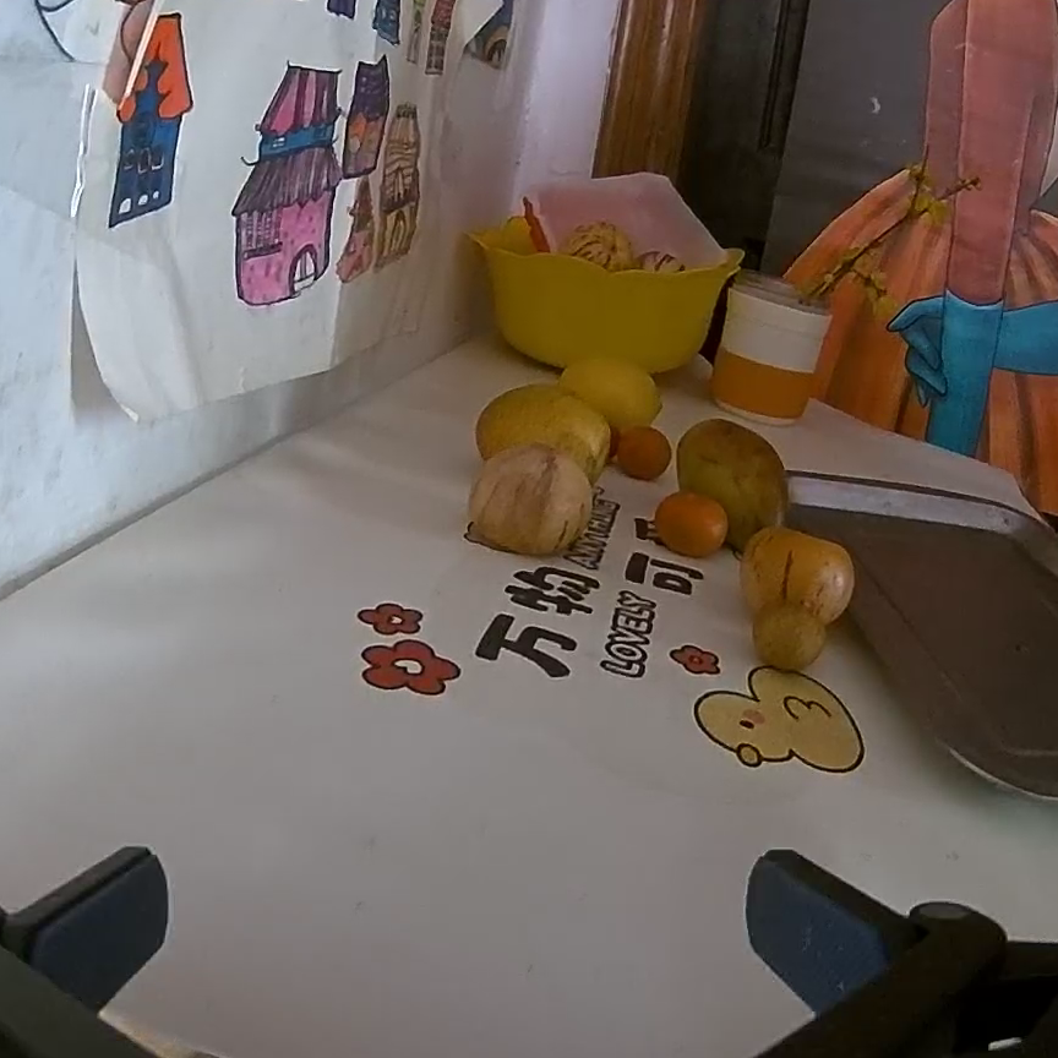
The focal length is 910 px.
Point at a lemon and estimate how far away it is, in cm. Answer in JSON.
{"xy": [622, 392], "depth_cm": 49.2}
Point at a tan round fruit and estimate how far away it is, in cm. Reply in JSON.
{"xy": [534, 497], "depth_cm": 34.9}
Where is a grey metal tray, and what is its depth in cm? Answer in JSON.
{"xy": [1010, 645], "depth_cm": 35.8}
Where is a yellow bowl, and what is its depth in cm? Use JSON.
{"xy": [561, 309], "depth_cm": 60.5}
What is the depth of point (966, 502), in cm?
49.2
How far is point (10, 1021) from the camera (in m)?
0.07
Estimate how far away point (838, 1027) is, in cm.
7.0
